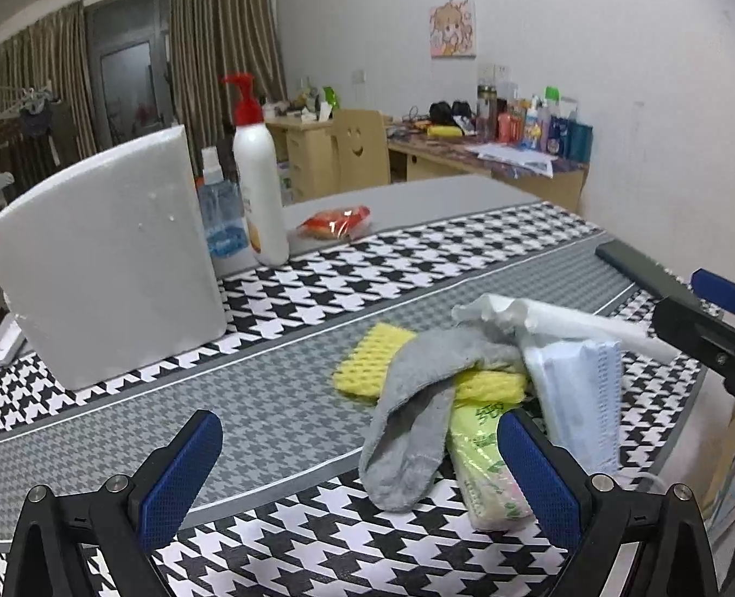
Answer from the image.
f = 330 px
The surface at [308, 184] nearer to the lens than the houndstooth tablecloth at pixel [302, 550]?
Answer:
no
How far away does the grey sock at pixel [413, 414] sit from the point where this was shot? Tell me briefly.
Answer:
Estimated at 6.2 inches.
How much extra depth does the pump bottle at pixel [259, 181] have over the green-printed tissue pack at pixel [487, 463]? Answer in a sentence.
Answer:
The pump bottle at pixel [259, 181] is farther by 6.0 inches.
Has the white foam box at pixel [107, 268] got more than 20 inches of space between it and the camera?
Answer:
no
